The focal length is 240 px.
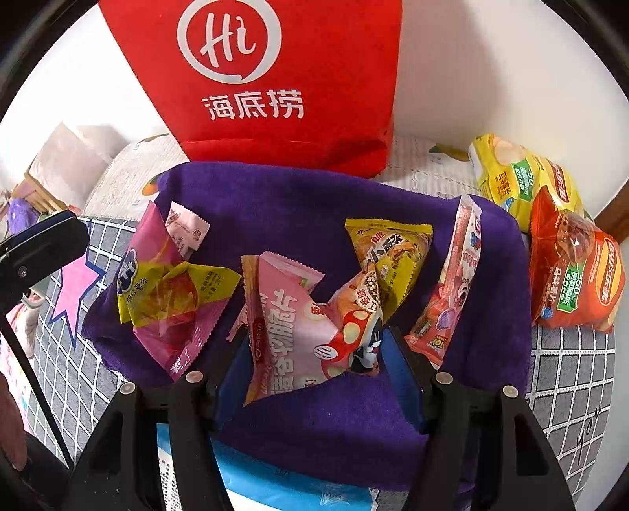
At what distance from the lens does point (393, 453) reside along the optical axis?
0.126 m

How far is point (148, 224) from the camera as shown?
14.3 centimetres

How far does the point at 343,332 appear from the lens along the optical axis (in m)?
0.096

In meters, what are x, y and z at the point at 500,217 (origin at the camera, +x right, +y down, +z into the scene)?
(0.147, -0.041, 0.153)

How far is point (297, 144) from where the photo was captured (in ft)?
0.613

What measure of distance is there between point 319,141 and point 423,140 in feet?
0.516

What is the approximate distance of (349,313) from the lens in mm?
102

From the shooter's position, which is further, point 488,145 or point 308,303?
point 488,145

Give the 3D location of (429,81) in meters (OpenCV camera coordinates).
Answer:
(0.122, -0.205, 0.188)

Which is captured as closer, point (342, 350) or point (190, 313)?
point (342, 350)

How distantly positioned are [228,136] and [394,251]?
0.184 meters

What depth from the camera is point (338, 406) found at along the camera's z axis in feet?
0.484

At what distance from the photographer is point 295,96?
141mm

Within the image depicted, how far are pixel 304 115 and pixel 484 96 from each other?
217 mm

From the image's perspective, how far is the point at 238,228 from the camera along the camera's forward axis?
0.203 meters

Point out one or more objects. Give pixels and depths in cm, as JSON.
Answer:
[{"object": "purple towel", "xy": [314, 204], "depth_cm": 19.6}, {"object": "pink mushroom-print packet", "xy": [310, 338], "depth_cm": 9.4}]

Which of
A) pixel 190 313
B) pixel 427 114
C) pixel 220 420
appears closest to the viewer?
pixel 220 420

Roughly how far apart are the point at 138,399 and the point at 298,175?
0.608 ft
